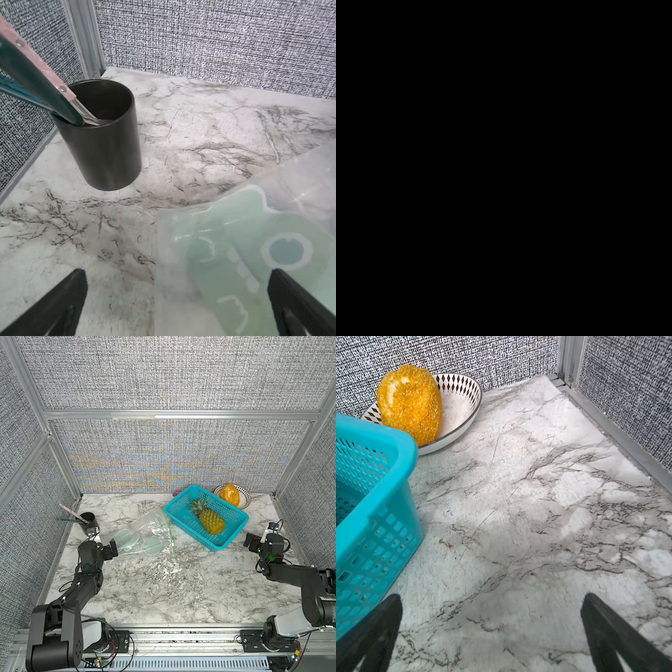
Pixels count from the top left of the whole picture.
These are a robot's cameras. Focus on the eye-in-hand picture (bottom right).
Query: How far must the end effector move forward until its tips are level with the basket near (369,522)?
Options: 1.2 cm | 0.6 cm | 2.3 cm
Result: 2.3 cm
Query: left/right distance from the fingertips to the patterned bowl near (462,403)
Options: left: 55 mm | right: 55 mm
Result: left: 55 mm
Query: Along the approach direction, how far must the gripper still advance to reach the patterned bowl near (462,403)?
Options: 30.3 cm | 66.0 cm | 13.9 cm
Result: 30.3 cm
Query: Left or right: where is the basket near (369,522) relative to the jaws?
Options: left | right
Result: left
